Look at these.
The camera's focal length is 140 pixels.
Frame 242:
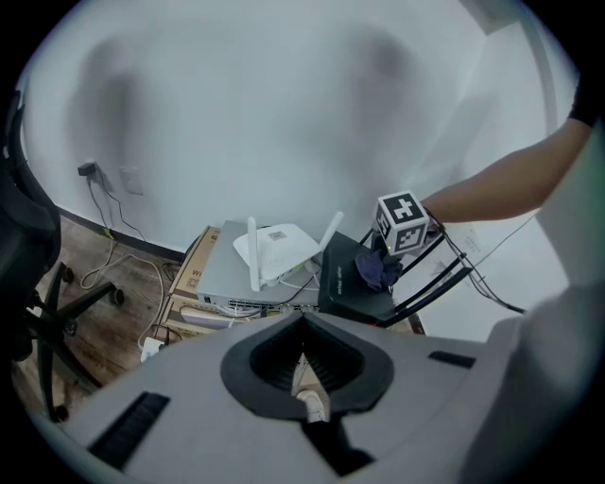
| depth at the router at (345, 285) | 26.4 cm |
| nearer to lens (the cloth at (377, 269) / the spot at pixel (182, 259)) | the cloth at (377, 269) |
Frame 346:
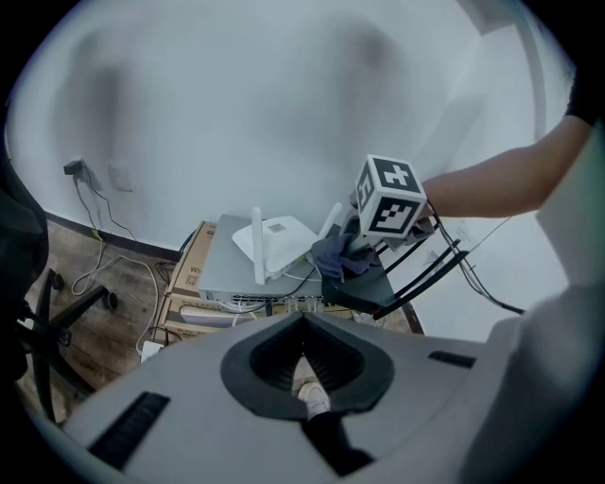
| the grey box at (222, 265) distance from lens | 23.1 cm |
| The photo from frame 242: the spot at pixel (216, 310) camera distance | 23.9 cm |
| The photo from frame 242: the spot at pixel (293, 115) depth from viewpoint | 24.8 cm |
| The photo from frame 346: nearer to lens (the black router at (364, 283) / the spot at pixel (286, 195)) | the black router at (364, 283) |
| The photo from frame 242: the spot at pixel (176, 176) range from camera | 30.0 cm |
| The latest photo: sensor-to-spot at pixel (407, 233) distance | 17.8 cm |
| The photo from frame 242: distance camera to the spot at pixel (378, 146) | 29.6 cm |
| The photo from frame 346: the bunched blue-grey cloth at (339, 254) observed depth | 26.4 cm |
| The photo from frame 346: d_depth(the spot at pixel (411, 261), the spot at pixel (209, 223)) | 27.4 cm |
